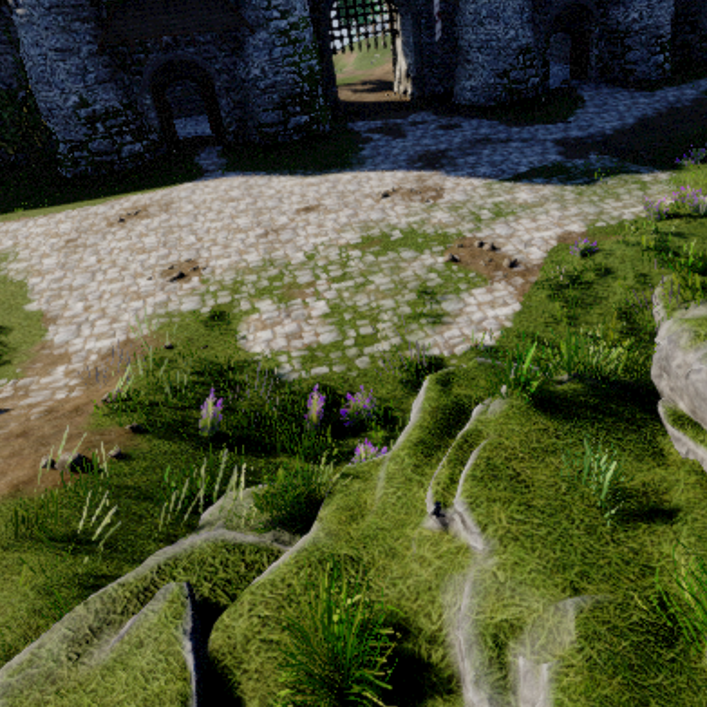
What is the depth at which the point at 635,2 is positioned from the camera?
1042 inches

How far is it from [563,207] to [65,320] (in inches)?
527

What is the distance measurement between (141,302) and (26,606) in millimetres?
9451

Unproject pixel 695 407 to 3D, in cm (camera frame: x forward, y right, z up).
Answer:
(583, 351, -53)

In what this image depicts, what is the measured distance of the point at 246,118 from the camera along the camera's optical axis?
2610 cm

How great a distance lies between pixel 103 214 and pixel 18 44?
39.2 feet

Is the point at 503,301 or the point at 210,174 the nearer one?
the point at 503,301

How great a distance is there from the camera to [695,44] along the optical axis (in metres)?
30.7

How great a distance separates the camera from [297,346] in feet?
39.9

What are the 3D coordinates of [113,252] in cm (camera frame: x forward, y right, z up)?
(1724, -699, 308)

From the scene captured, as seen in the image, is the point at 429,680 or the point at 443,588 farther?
the point at 443,588

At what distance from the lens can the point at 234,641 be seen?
5012mm

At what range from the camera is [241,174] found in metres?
22.4

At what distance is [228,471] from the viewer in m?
9.09

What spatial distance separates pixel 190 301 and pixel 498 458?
10.4 metres

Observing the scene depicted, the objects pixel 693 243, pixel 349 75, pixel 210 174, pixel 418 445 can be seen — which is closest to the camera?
pixel 418 445

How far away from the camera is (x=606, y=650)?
3.99 m

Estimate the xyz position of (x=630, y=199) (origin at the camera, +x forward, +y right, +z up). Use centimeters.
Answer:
(1573, 803, 446)

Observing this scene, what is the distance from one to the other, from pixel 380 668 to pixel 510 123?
80.1 ft

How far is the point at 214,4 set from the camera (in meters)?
22.8

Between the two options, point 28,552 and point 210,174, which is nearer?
point 28,552

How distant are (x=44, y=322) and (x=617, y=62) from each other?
29.8 m

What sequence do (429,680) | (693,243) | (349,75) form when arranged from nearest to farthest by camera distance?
(429,680) → (693,243) → (349,75)
